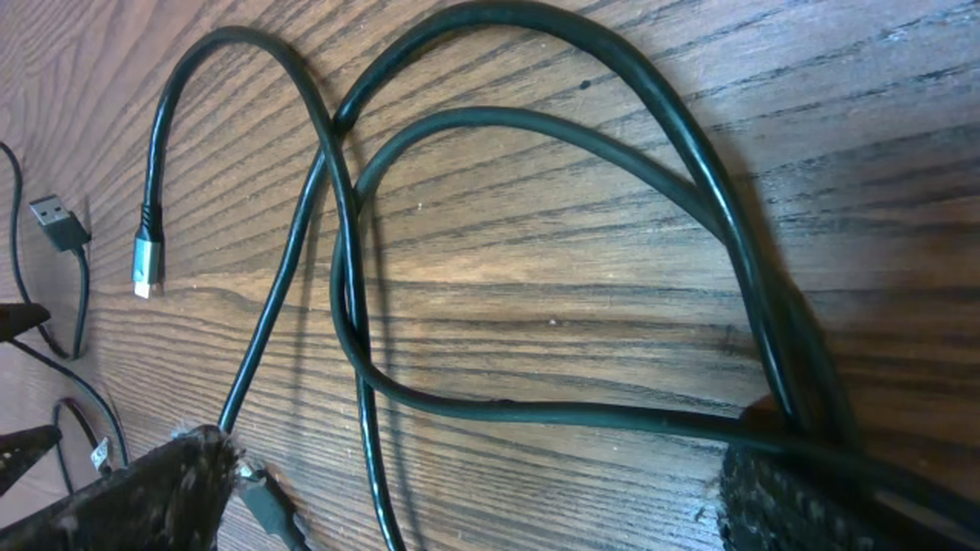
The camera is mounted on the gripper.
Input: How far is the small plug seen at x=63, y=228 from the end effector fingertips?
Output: 0.298 m.
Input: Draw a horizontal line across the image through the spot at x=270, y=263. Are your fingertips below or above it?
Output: Below.
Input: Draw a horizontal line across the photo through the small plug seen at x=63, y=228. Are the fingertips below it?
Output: Yes.
